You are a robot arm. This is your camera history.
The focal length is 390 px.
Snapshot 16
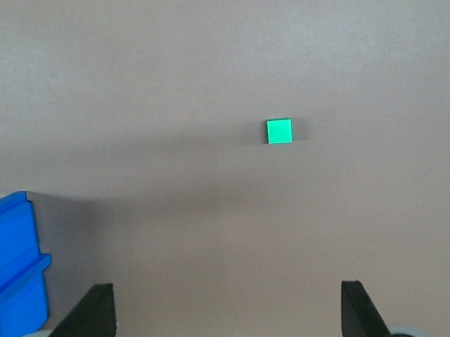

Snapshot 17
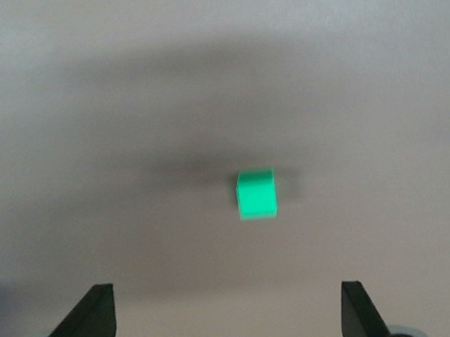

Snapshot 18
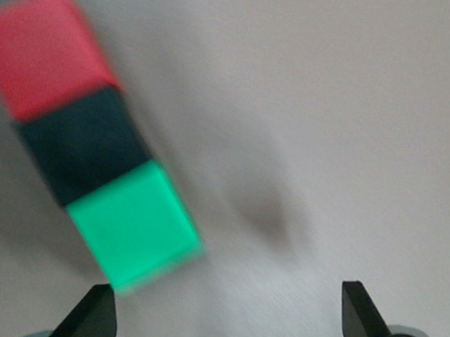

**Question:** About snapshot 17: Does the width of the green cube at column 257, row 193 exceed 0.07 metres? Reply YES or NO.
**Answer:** NO

